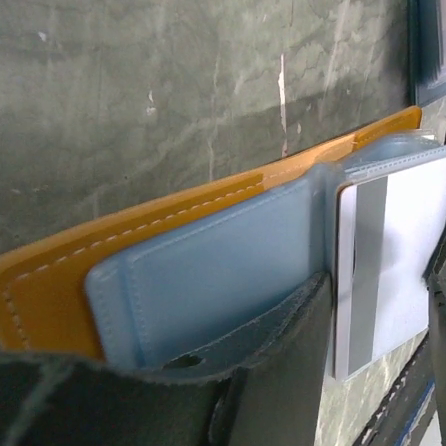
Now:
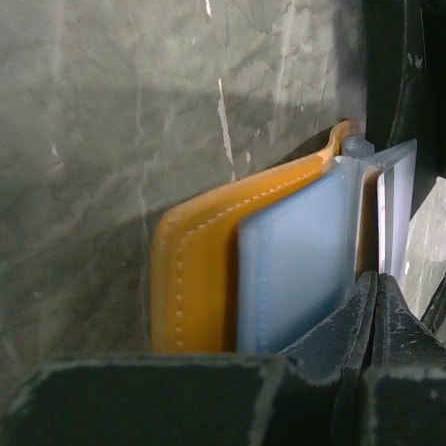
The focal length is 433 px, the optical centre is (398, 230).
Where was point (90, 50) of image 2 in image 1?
[185, 15]
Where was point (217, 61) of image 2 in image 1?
[282, 38]
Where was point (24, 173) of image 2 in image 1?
[127, 111]
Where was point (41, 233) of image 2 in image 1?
[134, 165]
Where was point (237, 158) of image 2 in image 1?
[290, 128]
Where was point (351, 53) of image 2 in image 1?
[394, 46]
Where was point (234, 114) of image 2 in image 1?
[291, 87]
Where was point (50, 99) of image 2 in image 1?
[152, 52]
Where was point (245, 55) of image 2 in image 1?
[304, 36]
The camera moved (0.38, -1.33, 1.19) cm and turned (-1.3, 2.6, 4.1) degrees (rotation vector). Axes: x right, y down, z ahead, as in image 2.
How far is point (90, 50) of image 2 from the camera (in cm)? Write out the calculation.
Same point in image 1: (185, 15)
Lens distortion: too large to triangulate
Depth by eye ≈ 8.8 cm
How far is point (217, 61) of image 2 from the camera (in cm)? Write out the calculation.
Same point in image 1: (282, 38)
Lens distortion: small
With the camera's turn undone = (282, 38) rotated by (1.3, -2.6, -4.1) degrees = (245, 33)
Shift in x = 245 - 217 = 28 px
Pixels from centre = 245 - 398 = -153 px
Depth = (focal length · move right - pixels from centre · move ahead) / shift = (433 · 0.38 - (-153) · 1.19) / 28 = (164.54 - (-182.07)) / 28 = 346.61 / 28 = 12.4 cm
